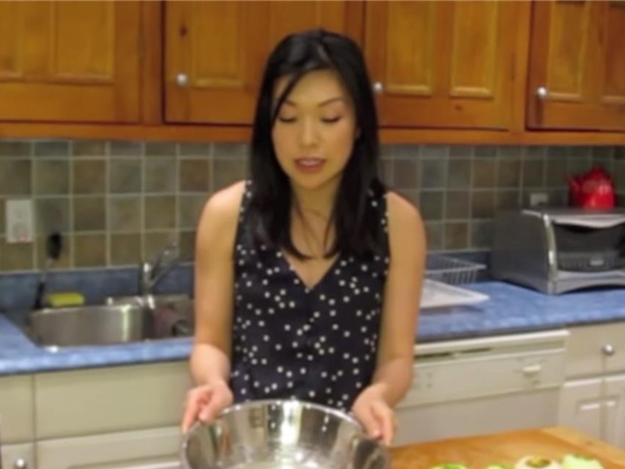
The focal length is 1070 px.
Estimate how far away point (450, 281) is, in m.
3.29
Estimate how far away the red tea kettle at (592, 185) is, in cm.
350.6
